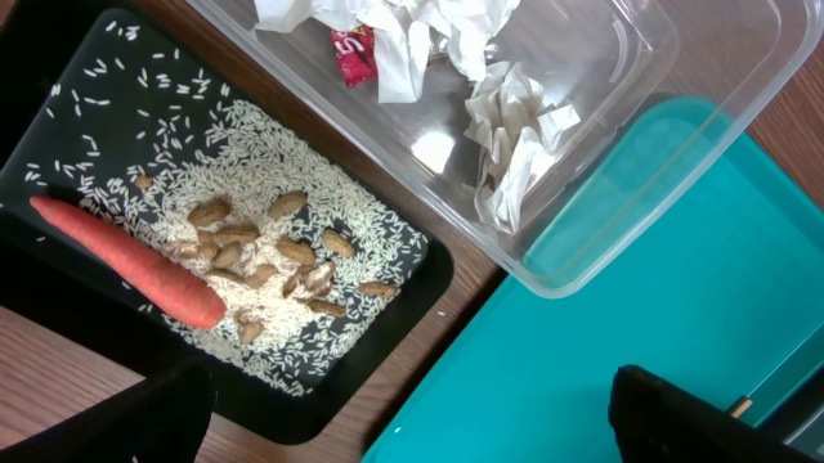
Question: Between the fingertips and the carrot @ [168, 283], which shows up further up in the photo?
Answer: the carrot @ [168, 283]

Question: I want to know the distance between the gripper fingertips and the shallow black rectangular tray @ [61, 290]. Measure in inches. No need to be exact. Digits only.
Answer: 11

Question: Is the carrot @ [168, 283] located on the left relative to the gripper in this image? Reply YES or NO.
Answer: YES

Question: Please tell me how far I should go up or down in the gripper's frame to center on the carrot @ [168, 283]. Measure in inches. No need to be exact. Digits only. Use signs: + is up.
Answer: -3

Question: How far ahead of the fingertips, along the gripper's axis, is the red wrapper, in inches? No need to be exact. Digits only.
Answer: 7

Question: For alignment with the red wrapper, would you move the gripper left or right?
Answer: left

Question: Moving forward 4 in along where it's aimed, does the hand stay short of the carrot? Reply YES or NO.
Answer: YES

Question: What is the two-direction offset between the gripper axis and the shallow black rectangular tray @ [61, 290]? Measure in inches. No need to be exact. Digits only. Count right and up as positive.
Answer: -9, -3

